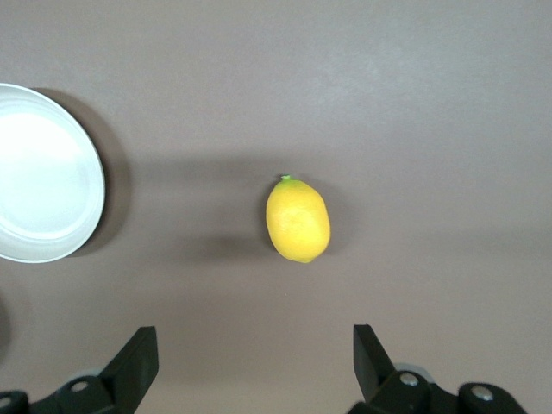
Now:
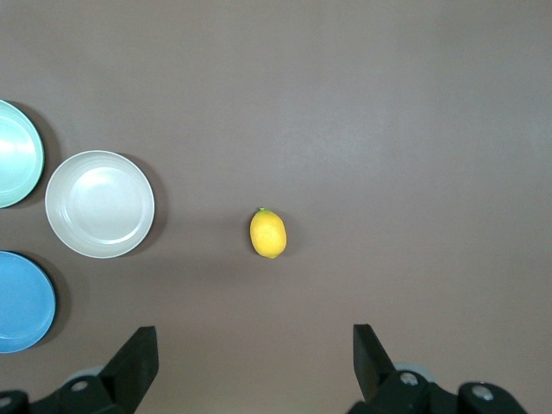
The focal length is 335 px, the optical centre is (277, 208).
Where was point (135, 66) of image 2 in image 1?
out of view
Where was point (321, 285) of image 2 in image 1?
[385, 297]
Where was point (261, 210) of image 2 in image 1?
[285, 179]
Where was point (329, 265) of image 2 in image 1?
[401, 266]
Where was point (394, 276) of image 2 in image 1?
[512, 284]
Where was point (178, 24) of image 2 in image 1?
out of view
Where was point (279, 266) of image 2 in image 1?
[317, 270]
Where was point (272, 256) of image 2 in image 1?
[306, 260]
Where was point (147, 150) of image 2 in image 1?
[86, 81]
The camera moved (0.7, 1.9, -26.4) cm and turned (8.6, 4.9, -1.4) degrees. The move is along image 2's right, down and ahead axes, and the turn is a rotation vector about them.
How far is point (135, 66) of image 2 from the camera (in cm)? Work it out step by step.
In image 1: out of view, so can't triangulate
Depth by eye ≈ 60.5 cm
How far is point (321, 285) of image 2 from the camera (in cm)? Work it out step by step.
In image 1: (385, 297)
Lens distortion: small
Without the rotation = (385, 297) rotated by (-8.6, -4.9, 1.4) degrees = (356, 353)
Shift in y = 353 - 285 = 68 px
Pixels from centre = 353 - 208 = 145 px
Depth = (focal length · move down - pixels from centre · move ahead) / shift = (335 · 1.9 - 145 · (-26.4)) / 68 = (636.5 - (-3828)) / 68 = 4464.5 / 68 = 65.7 cm
